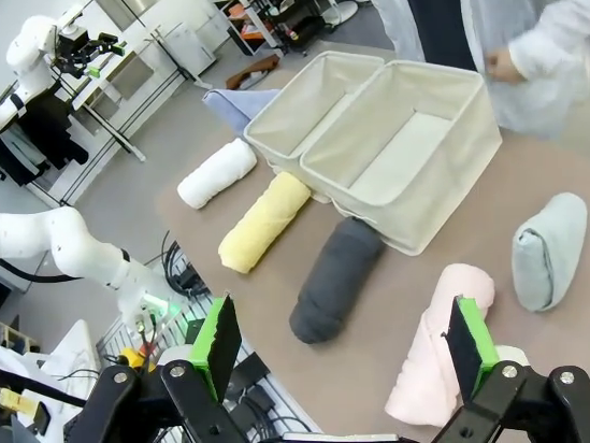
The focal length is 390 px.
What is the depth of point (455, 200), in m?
0.612
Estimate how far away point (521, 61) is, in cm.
60.0
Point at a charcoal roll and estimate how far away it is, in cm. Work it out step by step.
Position in the image: (334, 280)
Opposite edges: (302, 341), (367, 225)
Size in the image = sqrt((367 - 302)^2 + (341 - 225)^2) = 133 px
Physical size ≈ 20.7 cm
Distance = focal length * physical size / size in the image = 390 * 20.7 / 133 = 60.7 cm
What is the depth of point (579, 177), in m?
0.534
